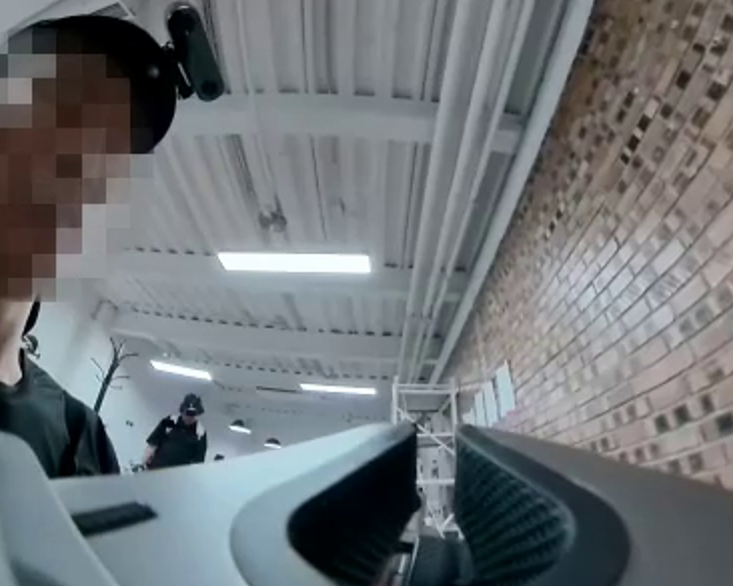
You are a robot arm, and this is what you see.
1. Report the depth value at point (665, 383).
51.7 centimeters.
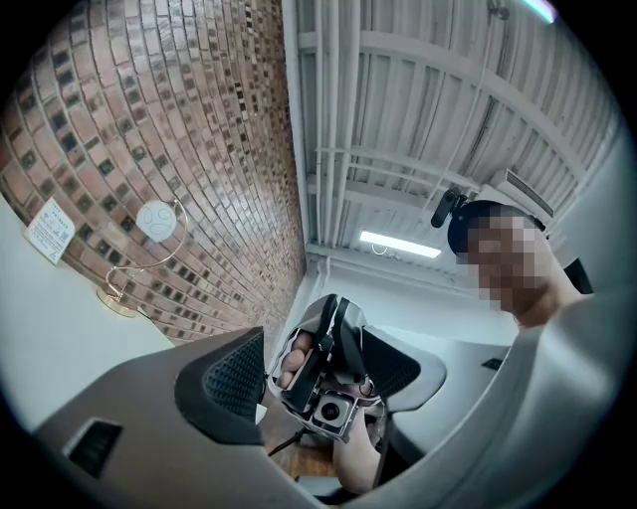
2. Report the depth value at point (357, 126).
140.2 centimeters.
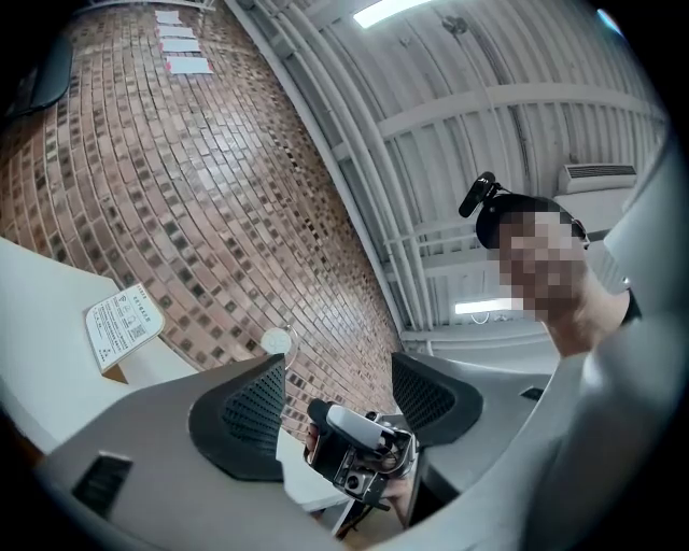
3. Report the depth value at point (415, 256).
174.5 centimeters.
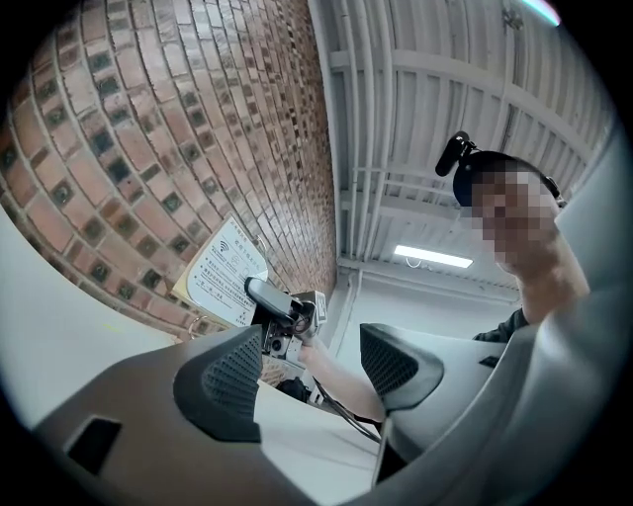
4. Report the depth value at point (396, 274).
270.1 centimeters.
